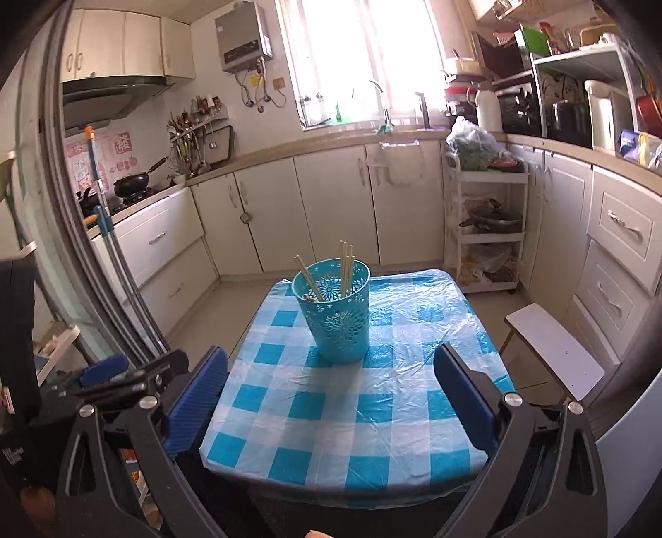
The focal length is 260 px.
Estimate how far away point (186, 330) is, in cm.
132.7
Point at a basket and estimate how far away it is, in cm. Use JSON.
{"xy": [339, 324], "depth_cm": 38.9}
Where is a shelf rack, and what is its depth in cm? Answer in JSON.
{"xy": [463, 176], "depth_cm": 85.5}
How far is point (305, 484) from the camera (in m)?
0.258
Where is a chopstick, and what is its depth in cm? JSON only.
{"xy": [311, 282], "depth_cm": 46.0}
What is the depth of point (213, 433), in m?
0.337
